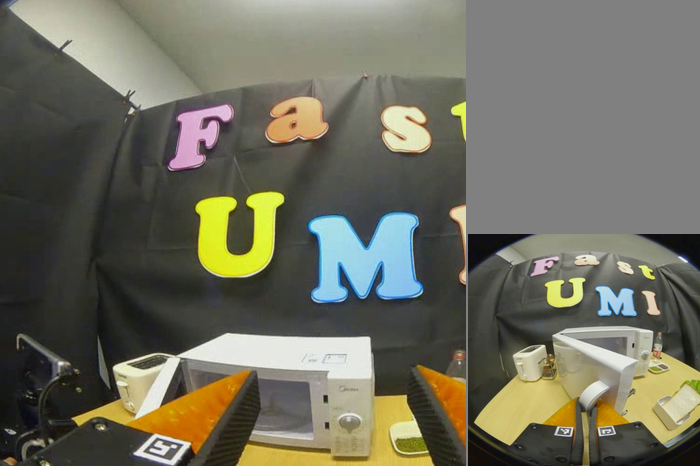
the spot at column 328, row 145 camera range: 96.8 centimetres
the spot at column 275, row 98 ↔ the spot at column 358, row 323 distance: 100.6 centimetres
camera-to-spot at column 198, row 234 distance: 106.6 centimetres
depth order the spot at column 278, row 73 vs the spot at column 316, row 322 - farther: the spot at column 278, row 73
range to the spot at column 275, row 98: 110.9 centimetres
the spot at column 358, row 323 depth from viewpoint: 78.9 centimetres
